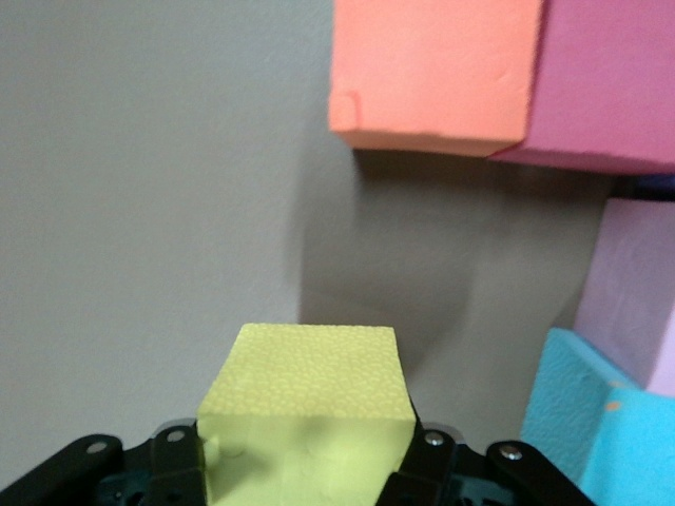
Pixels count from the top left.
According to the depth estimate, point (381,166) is 190 mm from the camera.
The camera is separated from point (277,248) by 204 mm.
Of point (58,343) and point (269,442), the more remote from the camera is point (58,343).
